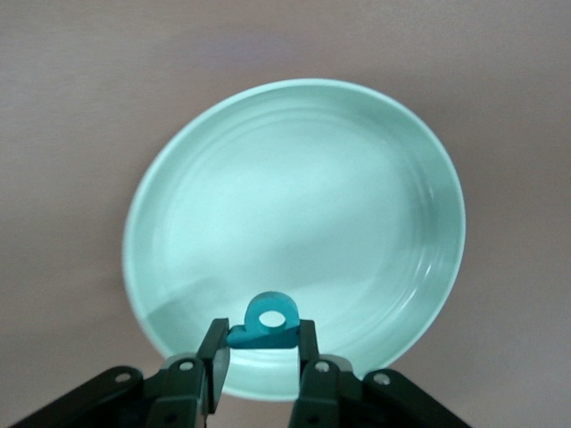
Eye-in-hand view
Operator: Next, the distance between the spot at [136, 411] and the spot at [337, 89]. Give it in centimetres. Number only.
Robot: 16.2
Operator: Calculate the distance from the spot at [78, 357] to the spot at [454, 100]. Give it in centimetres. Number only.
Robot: 29.3
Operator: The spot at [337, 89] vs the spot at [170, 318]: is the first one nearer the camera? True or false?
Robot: True.
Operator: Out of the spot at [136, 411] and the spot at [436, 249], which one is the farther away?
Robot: spot at [436, 249]
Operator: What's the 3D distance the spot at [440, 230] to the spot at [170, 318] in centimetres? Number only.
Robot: 17.6
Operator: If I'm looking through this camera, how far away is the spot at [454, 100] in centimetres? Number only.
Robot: 21.5
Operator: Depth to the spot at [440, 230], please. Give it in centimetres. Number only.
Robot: 22.1
